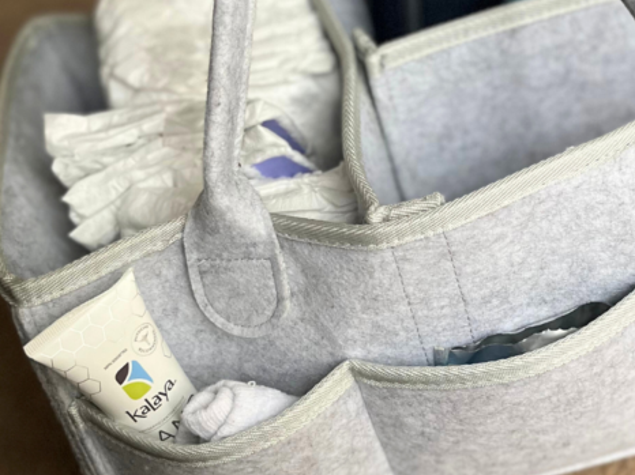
Operator: What's the minimum gripper opening that fits around the white tube of cream at pixel (117, 359)?
Robot: 0.046 meters
Operator: Taking depth into account, what's the distance between the white rolled cloth at pixel (232, 407) and the white tube of cream at pixel (117, 359)?
Robot: 0.057 meters
Operator: How far into the scene is the white rolled cloth, counting from the camera?
Robot: 0.730 meters
Operator: Please tell me the depth of the white tube of cream at pixel (117, 359) as seen from the camera.
Robot: 0.721 meters
